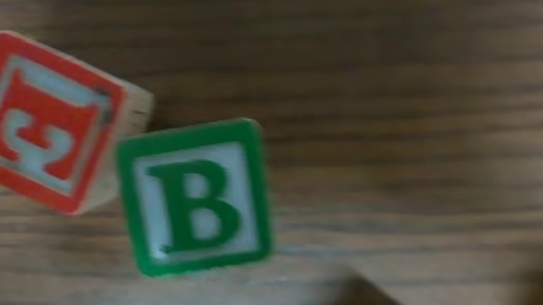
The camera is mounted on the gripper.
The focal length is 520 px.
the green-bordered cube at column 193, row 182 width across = 1.2 inches.
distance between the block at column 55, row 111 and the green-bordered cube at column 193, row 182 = 1.2 inches.
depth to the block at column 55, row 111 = 4.2 inches.
